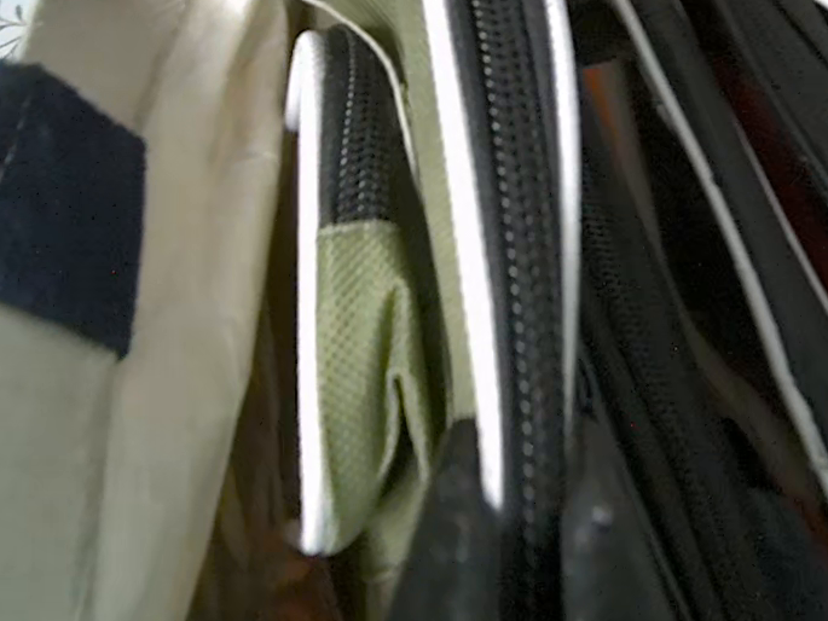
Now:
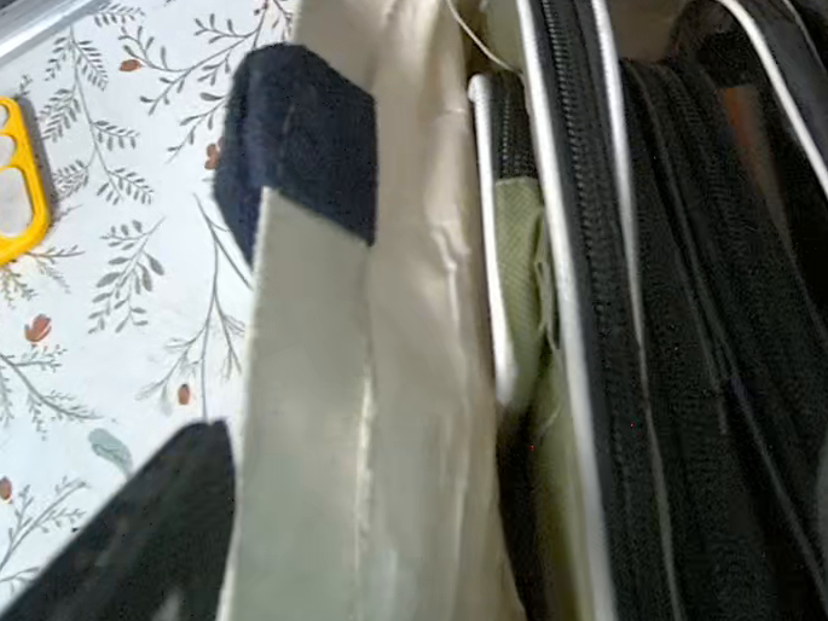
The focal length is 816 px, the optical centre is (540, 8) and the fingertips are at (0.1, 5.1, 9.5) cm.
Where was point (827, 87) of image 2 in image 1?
[699, 60]
